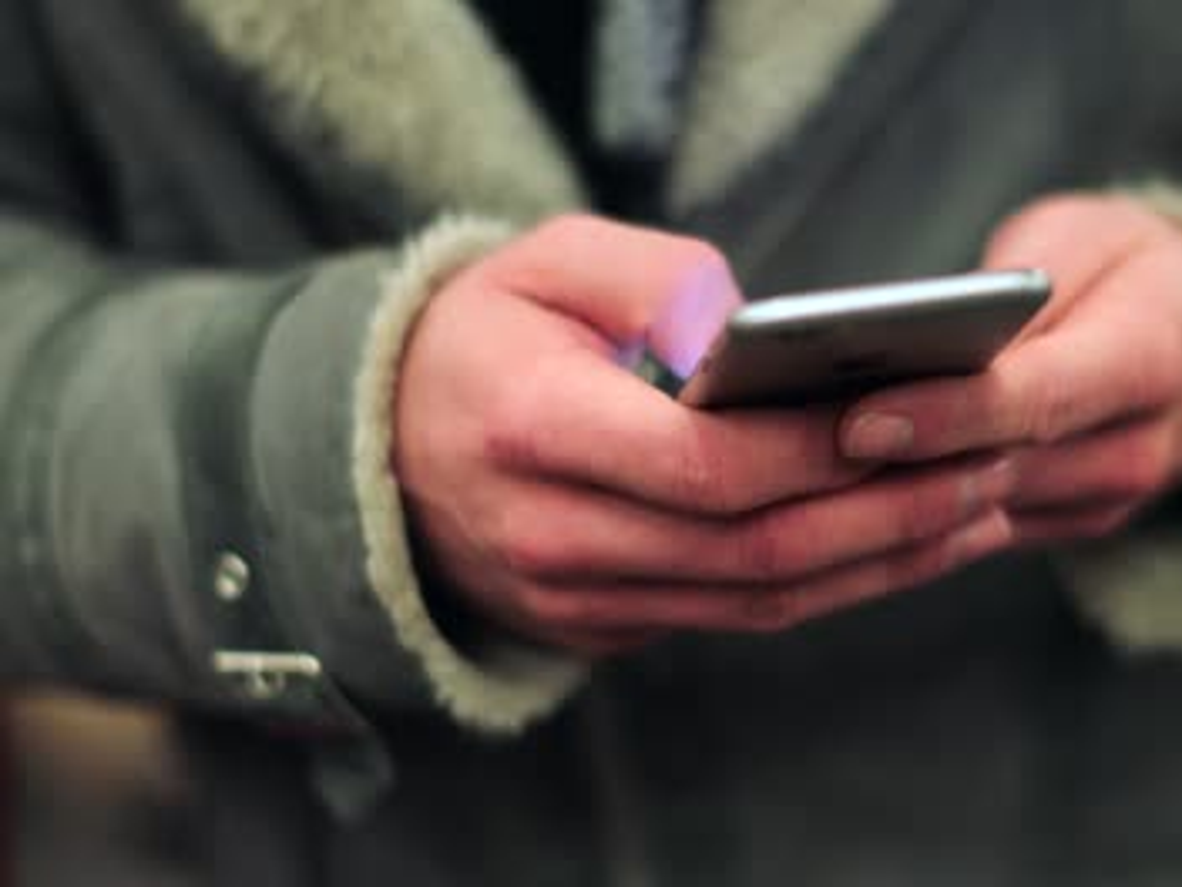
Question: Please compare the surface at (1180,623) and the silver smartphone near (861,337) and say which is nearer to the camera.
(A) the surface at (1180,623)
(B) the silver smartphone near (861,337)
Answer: (B)

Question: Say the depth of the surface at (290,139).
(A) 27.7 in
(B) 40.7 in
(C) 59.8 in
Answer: (A)

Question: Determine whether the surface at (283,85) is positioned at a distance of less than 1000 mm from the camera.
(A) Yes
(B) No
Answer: (A)

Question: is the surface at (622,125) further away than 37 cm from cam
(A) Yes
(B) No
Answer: (A)

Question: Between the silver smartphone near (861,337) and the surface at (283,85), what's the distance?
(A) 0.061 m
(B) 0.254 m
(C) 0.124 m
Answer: (B)

